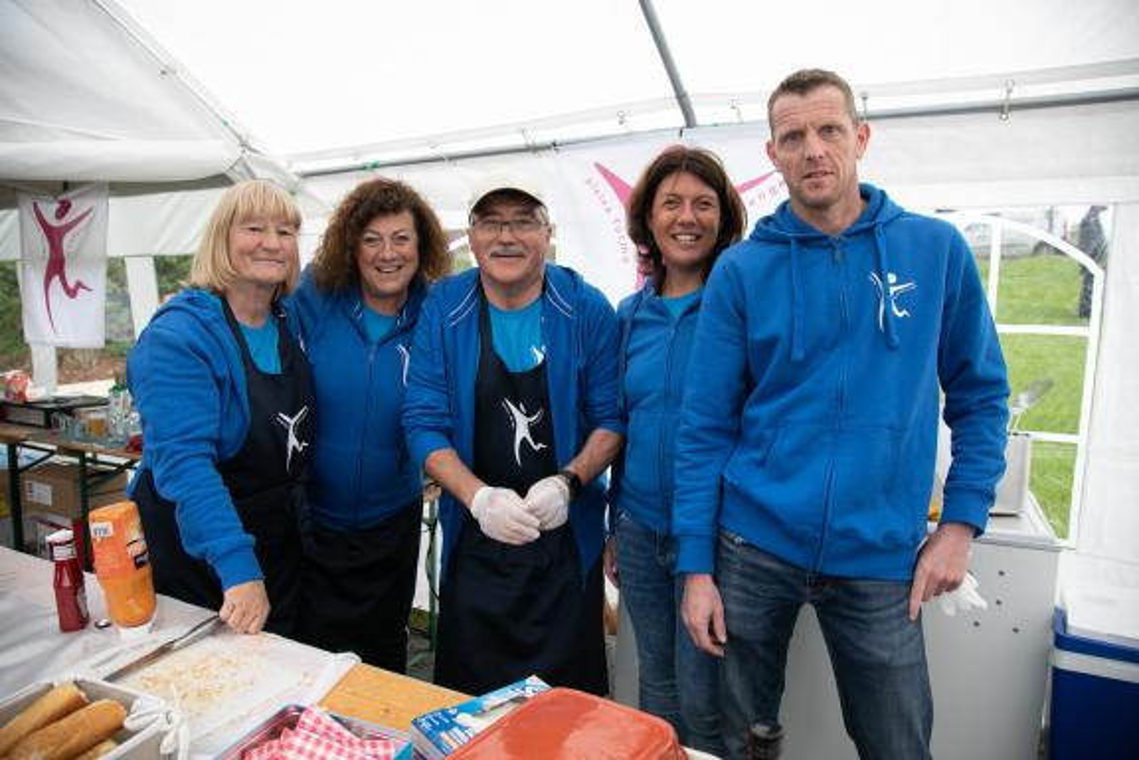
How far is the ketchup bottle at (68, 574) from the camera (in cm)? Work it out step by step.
Edge pixels: (61, 529), (75, 631)
Actual span ≈ 20.2 cm
Span in pixels = √((75 − 61)² + (631 − 529)²) = 103 px
Focal length ≈ 680 px
Depth = focal length × actual span / span in pixels = 680 × 20.2 / 103 = 133.4 cm
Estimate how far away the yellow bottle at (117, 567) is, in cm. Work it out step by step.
Edge pixels: (108, 504), (135, 632)
Actual span ≈ 24.8 cm
Span in pixels = √((135 − 108)² + (632 − 504)²) = 131 px
Depth = focal length × actual span / span in pixels = 680 × 24.8 / 131 = 128.7 cm
